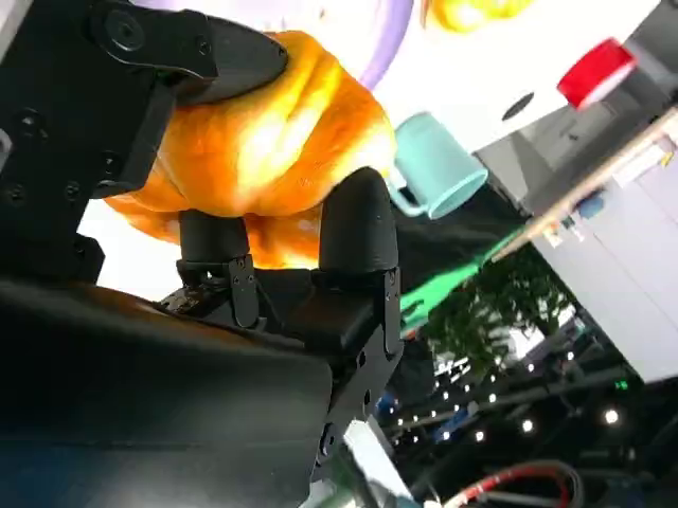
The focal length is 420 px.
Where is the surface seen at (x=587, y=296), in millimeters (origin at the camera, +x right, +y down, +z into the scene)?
(1399, 220, 2325)

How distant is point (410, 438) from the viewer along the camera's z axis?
4.384m

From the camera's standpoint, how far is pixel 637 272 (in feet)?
6.599

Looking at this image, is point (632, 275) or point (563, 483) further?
point (563, 483)

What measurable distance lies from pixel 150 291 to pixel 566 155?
1.871 meters

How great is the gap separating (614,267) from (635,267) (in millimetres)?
96

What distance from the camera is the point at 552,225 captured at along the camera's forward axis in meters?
2.105

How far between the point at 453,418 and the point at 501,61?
173.47 inches

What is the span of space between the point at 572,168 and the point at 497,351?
107.83 inches

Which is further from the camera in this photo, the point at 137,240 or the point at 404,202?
the point at 404,202

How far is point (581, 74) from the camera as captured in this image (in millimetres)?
574

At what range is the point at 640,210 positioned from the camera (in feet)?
6.045

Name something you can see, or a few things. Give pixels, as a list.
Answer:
- bread (266, 148)

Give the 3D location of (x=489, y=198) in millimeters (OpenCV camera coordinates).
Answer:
(391, -155, 1076)

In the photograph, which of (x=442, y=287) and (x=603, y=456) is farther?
(x=603, y=456)

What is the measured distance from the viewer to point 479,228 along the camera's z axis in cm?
103.8

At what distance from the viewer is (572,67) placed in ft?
1.895

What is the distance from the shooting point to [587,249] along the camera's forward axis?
2164 mm
